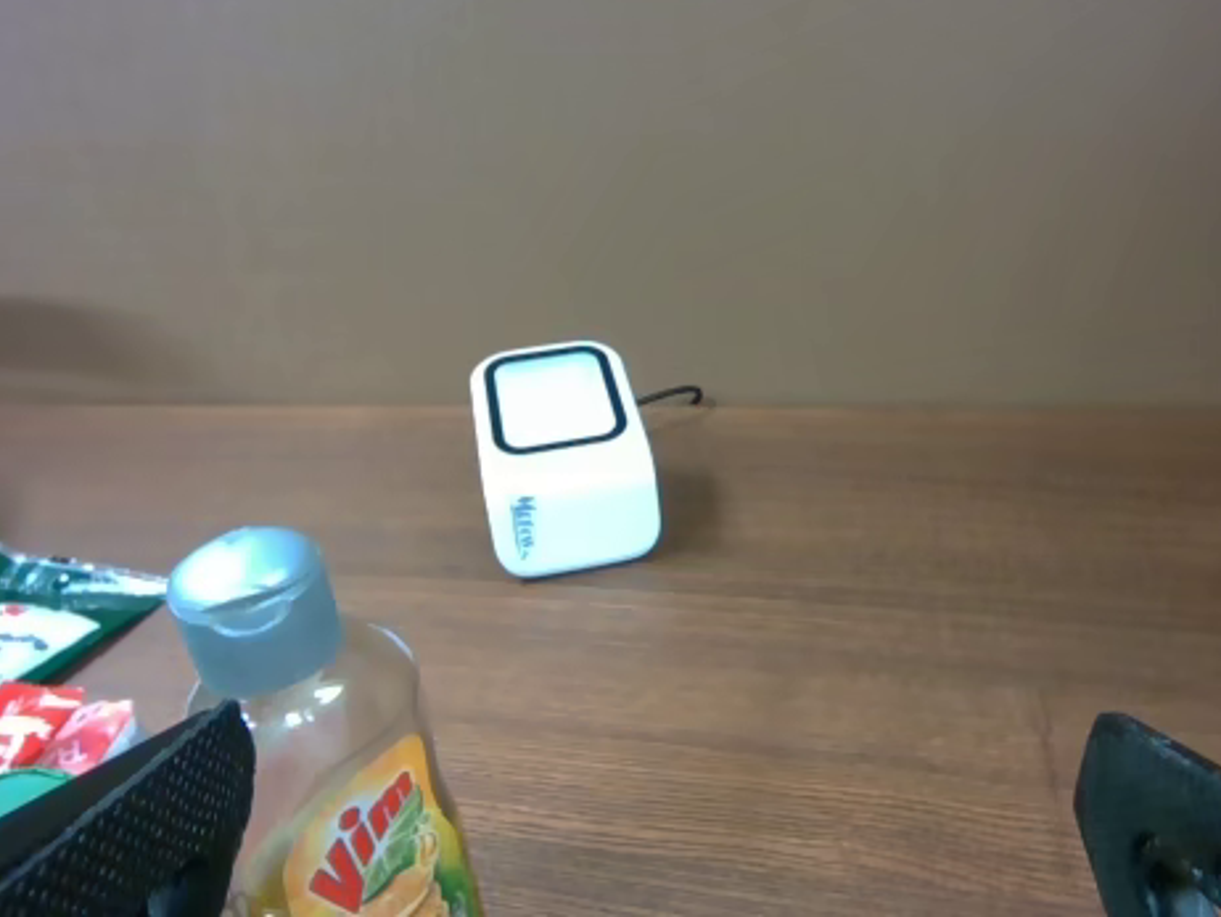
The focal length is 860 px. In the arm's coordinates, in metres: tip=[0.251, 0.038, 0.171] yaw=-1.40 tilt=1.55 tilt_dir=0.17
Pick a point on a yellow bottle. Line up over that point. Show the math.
Yellow bottle: at (352, 849)
Spot straight below the gripper: below the picture
Gap right in the picture ~ -0.079 m
Gap up in the picture ~ 0.065 m
Picture right, in the arm's axes = (cos(yaw), sin(yaw)) = (cos(-1.40), sin(-1.40)) = (0.170, -0.985)
Picture up, in the arm's axes = (-sin(yaw), cos(yaw)) = (0.985, 0.170)
Move = gap right * picture right + gap up * picture up = -0.079 * (0.170, -0.985) + 0.065 * (0.985, 0.170) = (0.051, 0.089) m
New position = tip + move = (0.251, 0.038) + (0.051, 0.089) = (0.302, 0.127) m
Distance to move = sqrt(0.051**2 + 0.089**2) = 0.103 m
Already lined up (within 0.02 m)? 0.103 >= 0.02, so no
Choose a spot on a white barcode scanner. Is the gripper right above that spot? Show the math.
White barcode scanner: at (558, 429)
Spot straight below the gripper: below the picture
Gap right in the picture ~ -0.068 m
Gap up in the picture ~ 0.349 m
Picture right, in the arm's axes = (cos(yaw), sin(yaw)) = (cos(-1.40), sin(-1.40)) = (0.170, -0.985)
Picture up, in the arm's axes = (-sin(yaw), cos(yaw)) = (0.985, 0.170)
Move = gap right * picture right + gap up * picture up = -0.068 * (0.170, -0.985) + 0.349 * (0.985, 0.170) = (0.332, 0.126) m
New position = tip + move = (0.251, 0.038) + (0.332, 0.126) = (0.583, 0.164) m
Distance to move = sqrt(0.332**2 + 0.126**2) = 0.355 m
Lined up (within 0.02 m)? 0.355 >= 0.02, so no
